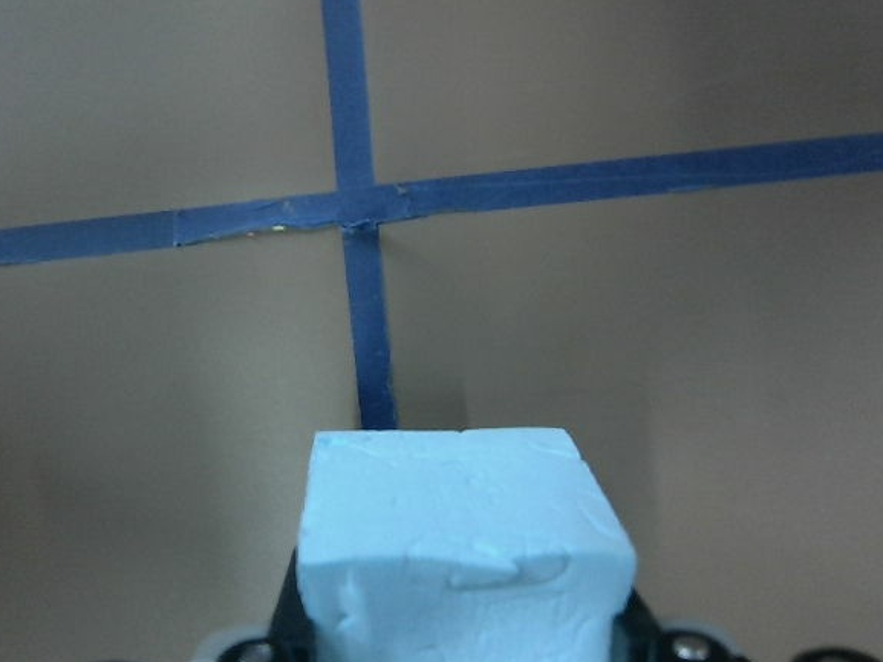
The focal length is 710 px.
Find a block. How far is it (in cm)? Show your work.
Position in the image: (465, 558)
Opposite edges: (299, 560), (634, 560)
Span in the image = 634 − 299 = 335 px
Actual span ≈ 6.0 cm
Depth = focal length × actual span / span in the image = 710 × 6.0 / 335 = 12.7 cm
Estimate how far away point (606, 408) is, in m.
0.195
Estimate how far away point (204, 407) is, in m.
0.199
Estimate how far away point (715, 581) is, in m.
0.200
